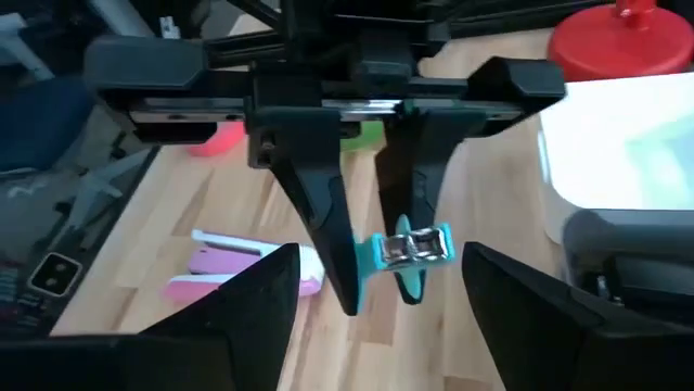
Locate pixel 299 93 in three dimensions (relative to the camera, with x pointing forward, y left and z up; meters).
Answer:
(0.121, 0.018, 0.035)

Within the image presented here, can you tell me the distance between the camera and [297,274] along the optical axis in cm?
10.0

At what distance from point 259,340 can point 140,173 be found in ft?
1.90

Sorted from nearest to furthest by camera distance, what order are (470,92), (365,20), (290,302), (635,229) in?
(290,302) → (365,20) → (470,92) → (635,229)

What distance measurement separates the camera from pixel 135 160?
1829mm

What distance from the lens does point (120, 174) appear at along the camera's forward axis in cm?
180.4

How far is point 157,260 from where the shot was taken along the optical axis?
438 millimetres

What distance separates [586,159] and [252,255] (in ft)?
1.21

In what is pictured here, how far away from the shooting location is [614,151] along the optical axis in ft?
1.20

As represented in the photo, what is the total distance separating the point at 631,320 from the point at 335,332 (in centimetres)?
30.1

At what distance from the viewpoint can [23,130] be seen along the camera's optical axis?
1.37 m

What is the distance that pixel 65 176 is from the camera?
1.76 m

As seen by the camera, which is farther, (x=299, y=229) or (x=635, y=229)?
(x=299, y=229)

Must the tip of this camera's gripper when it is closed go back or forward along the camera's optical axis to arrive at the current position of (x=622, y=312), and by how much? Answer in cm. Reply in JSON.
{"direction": "back", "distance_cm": 4.5}

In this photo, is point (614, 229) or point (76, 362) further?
point (614, 229)

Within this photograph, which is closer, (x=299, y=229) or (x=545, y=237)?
(x=545, y=237)

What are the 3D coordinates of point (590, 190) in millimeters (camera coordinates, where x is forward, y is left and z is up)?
(268, -183, 4)

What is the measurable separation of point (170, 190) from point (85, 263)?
140 millimetres

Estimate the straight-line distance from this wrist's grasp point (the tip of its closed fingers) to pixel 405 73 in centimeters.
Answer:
6.5

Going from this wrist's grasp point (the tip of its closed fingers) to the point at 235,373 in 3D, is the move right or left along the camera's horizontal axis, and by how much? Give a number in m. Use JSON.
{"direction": "left", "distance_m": 0.031}

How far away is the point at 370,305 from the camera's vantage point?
1.118ft

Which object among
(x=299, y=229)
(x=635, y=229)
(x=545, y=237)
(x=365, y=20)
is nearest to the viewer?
(x=365, y=20)

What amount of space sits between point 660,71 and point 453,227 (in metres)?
0.29

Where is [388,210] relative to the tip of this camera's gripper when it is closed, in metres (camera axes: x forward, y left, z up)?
(0.052, -0.006, 0.012)

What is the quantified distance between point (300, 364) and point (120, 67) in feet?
0.97

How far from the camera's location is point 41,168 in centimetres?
129.1

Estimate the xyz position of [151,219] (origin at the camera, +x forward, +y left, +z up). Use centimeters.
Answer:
(48.2, 28.0, -3.3)
